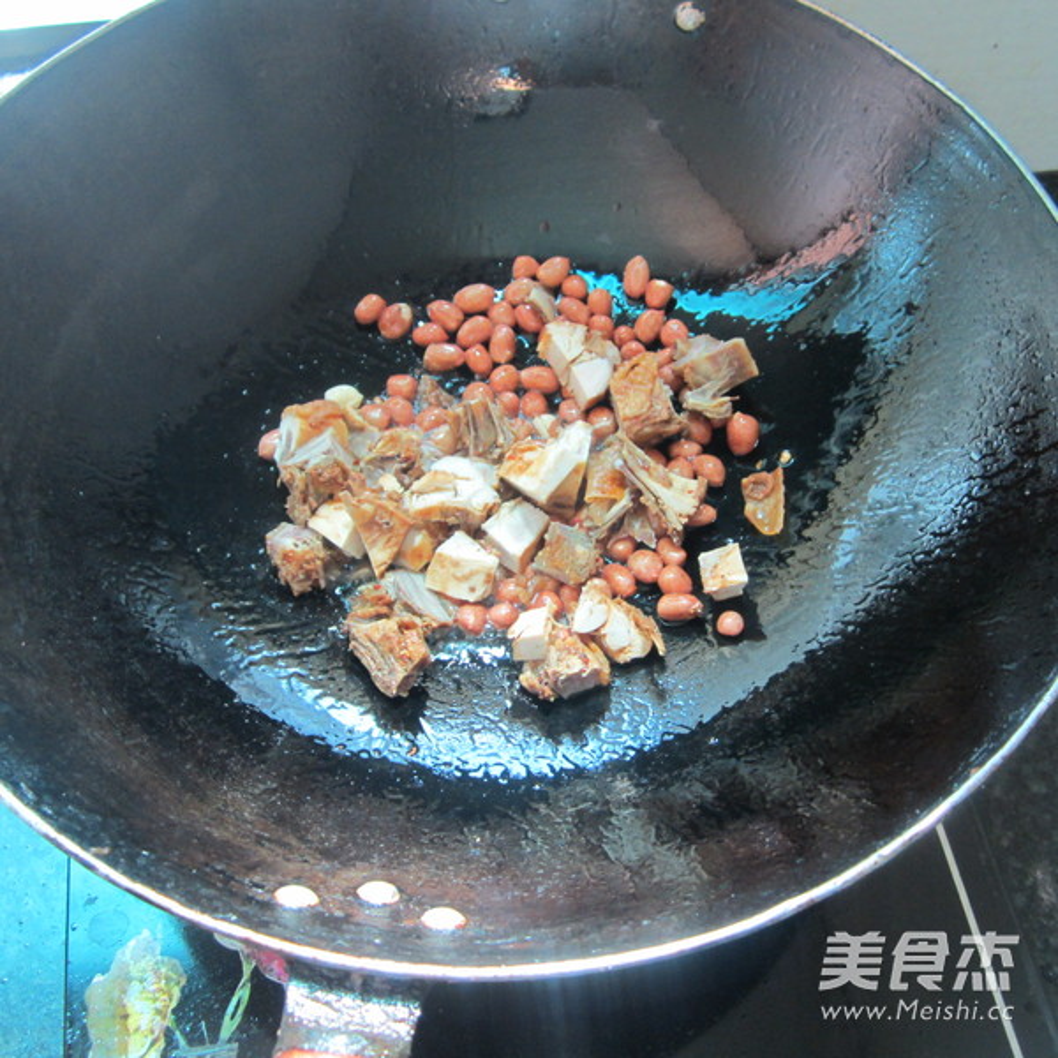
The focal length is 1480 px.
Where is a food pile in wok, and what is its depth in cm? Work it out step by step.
Position in the image: (524, 480)
Opposite edges: (267, 547), (757, 420)
Size in pixels = sqrt((757 - 267)**2 + (547 - 420)**2) = 506 px
True size ~ 16.3 cm
Distance = focal length * true size / size in pixels = 1480 * 16.3 / 506 = 47.7 cm
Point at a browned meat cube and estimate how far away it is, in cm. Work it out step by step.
Position in the image: (644, 401)
Opposite edges: (628, 360), (656, 443)
Size in pixels = sqrt((656 - 628)**2 + (443 - 360)**2) = 88 px
True size ~ 2.9 cm
Distance = focal length * true size / size in pixels = 1480 * 2.9 / 88 = 48.8 cm
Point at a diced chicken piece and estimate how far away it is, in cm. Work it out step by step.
Position in the image: (662, 489)
Opposite edges: (618, 436), (688, 517)
Size in pixels = sqrt((688 - 618)**2 + (517 - 436)**2) = 107 px
True size ~ 3.4 cm
Distance = focal length * true size / size in pixels = 1480 * 3.4 / 107 = 47.0 cm
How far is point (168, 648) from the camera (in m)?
0.440
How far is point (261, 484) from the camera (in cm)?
48.8
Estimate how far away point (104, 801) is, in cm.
38.2
